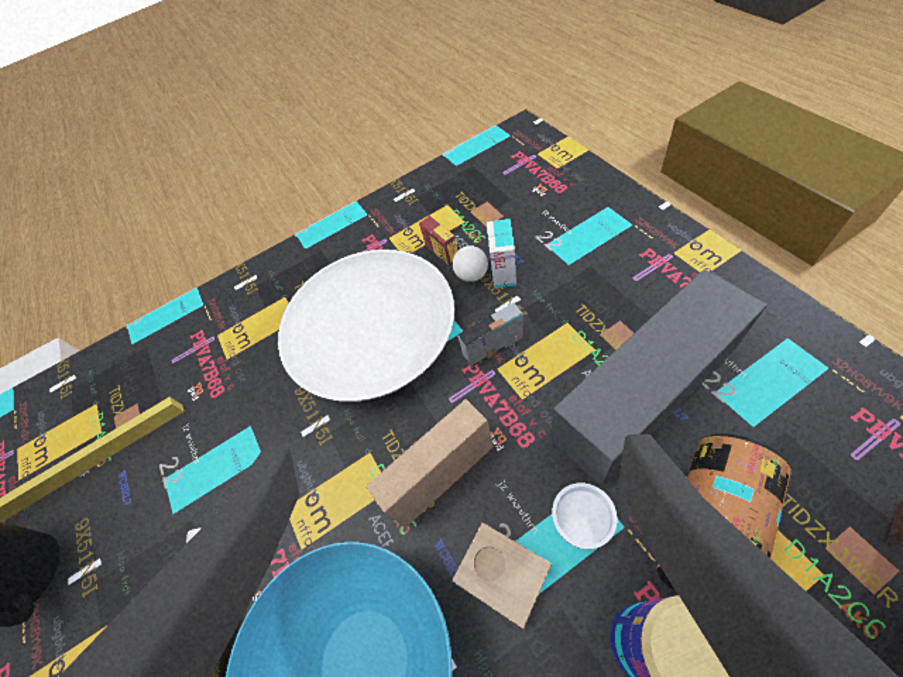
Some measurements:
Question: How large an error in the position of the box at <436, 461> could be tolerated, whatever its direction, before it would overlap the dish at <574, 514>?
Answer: 7.6 cm

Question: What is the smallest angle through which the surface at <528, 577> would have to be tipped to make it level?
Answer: 0 deg

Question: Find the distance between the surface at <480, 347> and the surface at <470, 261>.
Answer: 11.3 cm

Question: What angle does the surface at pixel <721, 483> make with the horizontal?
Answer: 28 deg

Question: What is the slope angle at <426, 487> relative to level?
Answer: 90 deg

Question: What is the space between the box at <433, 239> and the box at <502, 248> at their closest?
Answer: 4.2 cm

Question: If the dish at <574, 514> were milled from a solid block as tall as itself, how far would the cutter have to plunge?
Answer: 1.1 cm

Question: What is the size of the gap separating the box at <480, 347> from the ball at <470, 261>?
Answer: 7.5 cm

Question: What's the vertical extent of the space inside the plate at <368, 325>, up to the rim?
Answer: 2.4 cm

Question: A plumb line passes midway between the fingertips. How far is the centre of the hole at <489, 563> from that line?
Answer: 2.2 cm

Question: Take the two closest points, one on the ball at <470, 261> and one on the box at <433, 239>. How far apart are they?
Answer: 1.4 cm

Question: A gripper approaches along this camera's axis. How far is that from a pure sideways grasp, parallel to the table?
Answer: 57 deg

